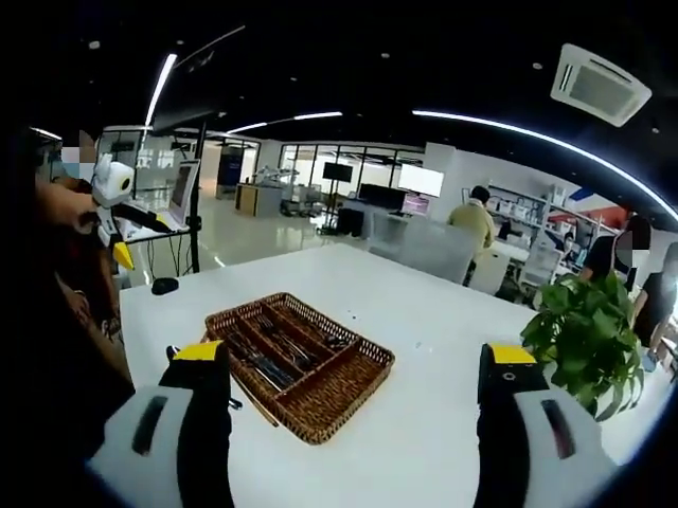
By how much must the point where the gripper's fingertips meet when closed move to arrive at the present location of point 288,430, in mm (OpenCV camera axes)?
(-112, 239, 131)

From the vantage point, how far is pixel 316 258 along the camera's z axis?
1024 millimetres

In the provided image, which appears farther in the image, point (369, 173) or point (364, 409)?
point (369, 173)

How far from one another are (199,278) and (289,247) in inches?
123.22

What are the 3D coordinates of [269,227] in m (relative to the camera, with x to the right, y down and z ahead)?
(-1.762, -0.435, 4.594)

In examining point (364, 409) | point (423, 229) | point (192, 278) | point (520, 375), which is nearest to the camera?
point (520, 375)

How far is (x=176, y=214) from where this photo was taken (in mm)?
685

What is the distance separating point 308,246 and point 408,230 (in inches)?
110.96

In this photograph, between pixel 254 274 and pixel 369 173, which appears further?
pixel 369 173

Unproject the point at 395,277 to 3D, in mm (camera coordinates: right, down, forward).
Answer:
(198, 137, 982)

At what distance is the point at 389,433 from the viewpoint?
0.28 metres

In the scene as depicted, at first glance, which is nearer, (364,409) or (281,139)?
(364,409)

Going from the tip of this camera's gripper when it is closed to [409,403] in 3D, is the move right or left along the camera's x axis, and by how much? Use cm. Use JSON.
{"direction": "right", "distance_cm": 10.6}

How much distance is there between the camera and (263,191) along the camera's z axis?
194.35 inches

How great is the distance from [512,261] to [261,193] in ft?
16.97

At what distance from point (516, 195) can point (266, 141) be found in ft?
22.38

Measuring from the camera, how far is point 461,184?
469.2 cm

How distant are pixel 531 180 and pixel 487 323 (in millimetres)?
5163

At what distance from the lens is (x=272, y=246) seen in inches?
141.60

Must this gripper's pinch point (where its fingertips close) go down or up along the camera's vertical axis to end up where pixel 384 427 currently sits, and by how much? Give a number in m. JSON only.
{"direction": "down", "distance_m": 0.263}

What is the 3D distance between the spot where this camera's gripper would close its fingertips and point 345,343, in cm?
38.1

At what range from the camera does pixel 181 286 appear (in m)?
0.56

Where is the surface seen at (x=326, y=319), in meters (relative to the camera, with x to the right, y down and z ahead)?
(-0.060, 0.175, 0.522)

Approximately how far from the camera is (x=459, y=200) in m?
4.75

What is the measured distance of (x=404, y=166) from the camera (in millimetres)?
3019

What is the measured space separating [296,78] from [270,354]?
3864 mm

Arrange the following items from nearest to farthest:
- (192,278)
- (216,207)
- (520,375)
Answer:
(520,375) < (192,278) < (216,207)
